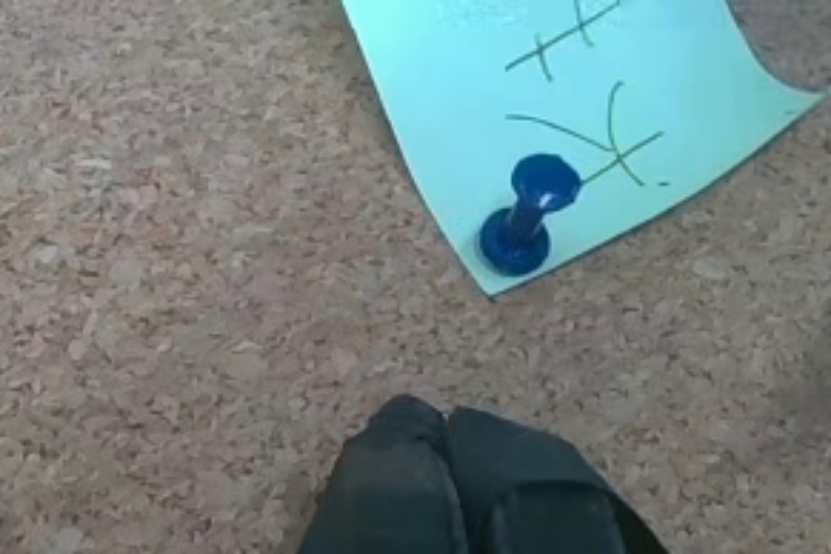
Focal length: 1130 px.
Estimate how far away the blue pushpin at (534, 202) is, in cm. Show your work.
Actual size: about 1.4 cm
Opposite edges: (500, 271), (556, 158)
Size in pixels = sqrt((556 - 500)^2 + (271 - 158)^2) = 126 px
Depth = focal length * actual size / size in pixels = 1130 * 1.4 / 126 = 12.6 cm
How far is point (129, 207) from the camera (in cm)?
12.1
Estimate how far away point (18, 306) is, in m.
0.113
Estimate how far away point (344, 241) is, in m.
0.121
